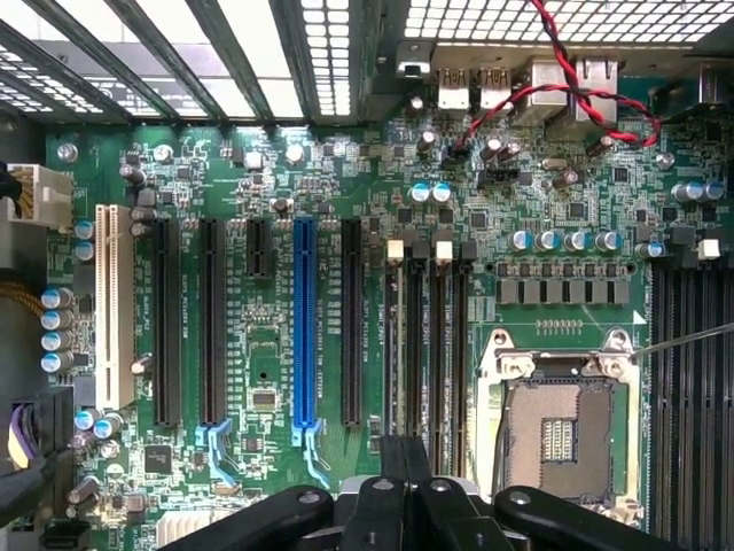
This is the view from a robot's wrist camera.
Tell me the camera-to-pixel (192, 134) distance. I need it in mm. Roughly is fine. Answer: 201
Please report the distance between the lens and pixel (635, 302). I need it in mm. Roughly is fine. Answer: 208
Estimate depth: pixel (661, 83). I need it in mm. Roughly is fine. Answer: 196
